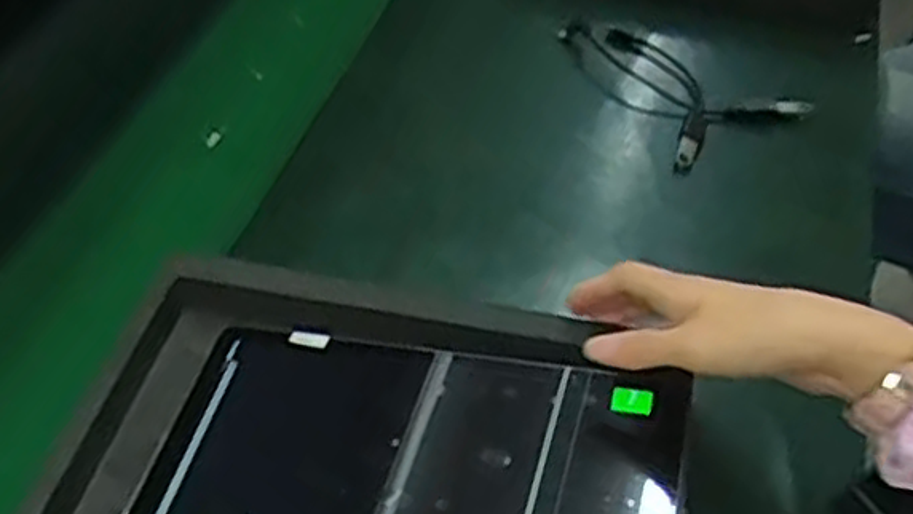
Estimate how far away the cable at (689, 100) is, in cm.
75.4
